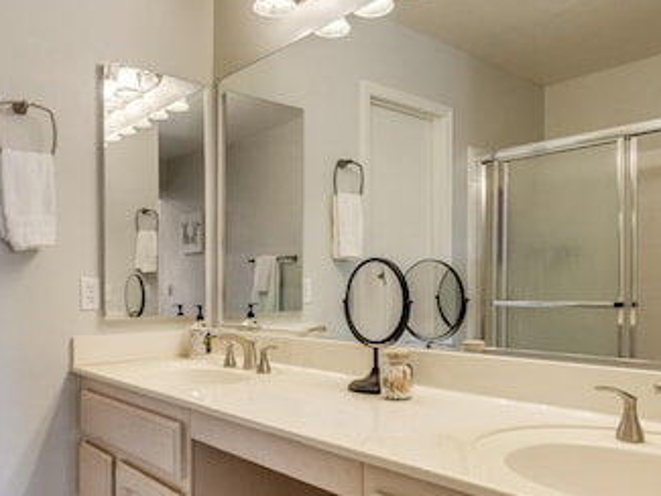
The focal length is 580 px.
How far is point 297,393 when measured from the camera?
150cm

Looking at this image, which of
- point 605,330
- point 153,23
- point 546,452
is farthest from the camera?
point 153,23

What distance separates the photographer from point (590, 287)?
4.22 feet

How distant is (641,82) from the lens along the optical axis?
125 cm

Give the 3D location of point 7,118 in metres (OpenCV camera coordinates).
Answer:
(-1.04, -0.41, 1.87)

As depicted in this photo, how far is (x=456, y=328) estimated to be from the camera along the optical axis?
1.52 m

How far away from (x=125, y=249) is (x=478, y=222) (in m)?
1.29

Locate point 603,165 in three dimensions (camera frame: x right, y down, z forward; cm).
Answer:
(60, -18, 130)

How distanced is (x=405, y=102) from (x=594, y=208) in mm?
646

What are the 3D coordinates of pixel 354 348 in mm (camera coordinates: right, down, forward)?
(74, 314, 1763)

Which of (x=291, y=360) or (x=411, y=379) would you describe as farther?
(x=291, y=360)

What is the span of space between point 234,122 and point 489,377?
4.69ft

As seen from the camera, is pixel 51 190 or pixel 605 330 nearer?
pixel 605 330

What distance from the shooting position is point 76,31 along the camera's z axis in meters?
2.04

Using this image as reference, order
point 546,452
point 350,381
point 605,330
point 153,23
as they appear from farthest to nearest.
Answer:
1. point 153,23
2. point 350,381
3. point 605,330
4. point 546,452

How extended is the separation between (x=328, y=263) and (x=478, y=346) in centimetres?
62

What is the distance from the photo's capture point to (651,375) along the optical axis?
1.14 metres

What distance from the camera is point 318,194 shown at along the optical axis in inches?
76.7

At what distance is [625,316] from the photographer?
48.0 inches

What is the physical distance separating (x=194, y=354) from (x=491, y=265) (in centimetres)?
123

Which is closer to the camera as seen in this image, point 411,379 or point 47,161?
point 411,379

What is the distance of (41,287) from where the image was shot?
1913mm

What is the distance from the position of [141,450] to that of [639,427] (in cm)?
123
